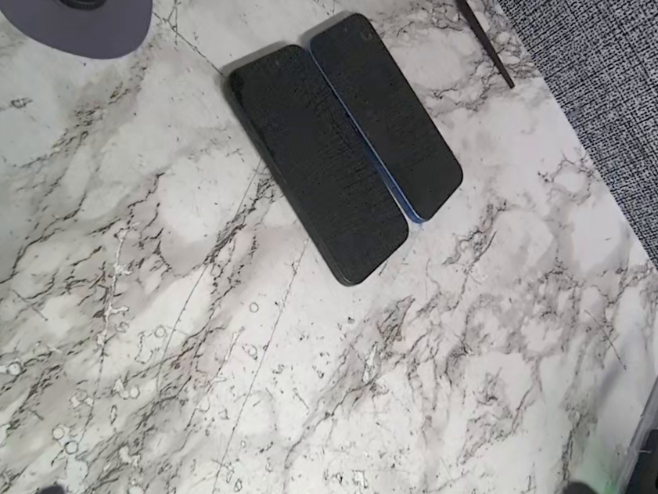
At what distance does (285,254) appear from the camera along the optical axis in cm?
31.4

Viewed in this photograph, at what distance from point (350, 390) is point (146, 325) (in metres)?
0.12

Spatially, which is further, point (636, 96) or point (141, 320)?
point (636, 96)

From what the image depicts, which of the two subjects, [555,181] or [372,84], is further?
[555,181]

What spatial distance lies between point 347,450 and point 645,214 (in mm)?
479

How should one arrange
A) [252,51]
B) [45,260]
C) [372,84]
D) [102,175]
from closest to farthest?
[45,260] < [102,175] < [252,51] < [372,84]

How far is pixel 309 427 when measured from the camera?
296 mm

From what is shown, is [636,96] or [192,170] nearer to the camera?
[192,170]

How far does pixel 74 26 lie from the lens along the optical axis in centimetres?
27.6

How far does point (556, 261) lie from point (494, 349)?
0.388ft

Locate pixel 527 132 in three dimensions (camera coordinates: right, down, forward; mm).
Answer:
(183, -99, 486)

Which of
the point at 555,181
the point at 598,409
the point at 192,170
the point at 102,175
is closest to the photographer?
the point at 102,175

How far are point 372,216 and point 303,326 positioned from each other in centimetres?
8.6

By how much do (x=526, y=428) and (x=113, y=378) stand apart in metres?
0.29

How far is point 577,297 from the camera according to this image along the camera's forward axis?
1.516 ft

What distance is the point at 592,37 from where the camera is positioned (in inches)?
21.73

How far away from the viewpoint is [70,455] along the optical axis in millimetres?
230

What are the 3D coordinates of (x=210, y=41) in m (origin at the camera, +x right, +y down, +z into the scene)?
(-0.075, -0.121, 0.323)

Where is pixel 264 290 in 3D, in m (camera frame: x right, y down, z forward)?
(-0.037, 0.023, 0.301)

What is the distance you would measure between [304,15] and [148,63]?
13.1 cm

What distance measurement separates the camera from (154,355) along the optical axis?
258 millimetres

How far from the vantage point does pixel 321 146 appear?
1.116 feet

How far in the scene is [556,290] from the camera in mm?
449
